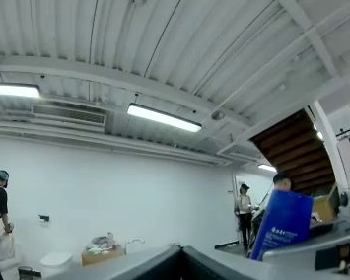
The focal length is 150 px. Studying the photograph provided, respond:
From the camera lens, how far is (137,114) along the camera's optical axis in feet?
6.869

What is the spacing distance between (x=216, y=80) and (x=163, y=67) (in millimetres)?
741

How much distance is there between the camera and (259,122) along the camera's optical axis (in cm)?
244.3

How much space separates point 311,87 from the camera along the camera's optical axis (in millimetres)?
1694

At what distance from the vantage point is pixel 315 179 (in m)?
2.783

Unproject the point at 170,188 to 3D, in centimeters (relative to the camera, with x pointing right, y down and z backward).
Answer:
(-9.6, 108.6, -318.2)

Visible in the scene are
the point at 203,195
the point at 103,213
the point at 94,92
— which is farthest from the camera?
the point at 203,195

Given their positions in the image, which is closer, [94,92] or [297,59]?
[297,59]

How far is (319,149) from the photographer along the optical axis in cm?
245.5

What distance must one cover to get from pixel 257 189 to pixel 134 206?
4112 millimetres

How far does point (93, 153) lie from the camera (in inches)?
110.23

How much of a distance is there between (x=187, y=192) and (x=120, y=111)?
2282mm

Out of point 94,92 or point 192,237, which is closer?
point 94,92

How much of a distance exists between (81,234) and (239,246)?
349.5 centimetres

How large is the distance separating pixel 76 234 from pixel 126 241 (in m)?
0.922

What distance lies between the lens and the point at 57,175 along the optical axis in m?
2.309

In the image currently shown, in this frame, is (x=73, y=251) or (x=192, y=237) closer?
(x=73, y=251)

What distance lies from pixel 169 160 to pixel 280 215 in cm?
341.4

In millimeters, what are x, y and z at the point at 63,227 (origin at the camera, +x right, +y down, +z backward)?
(-1969, 1400, -1938)

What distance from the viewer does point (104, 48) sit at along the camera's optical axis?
158.7cm

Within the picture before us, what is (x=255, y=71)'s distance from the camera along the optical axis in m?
1.880

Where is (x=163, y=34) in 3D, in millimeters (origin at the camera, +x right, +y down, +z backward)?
(-124, -1144, -1507)

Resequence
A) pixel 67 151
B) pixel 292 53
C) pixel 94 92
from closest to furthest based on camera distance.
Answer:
pixel 292 53 → pixel 94 92 → pixel 67 151
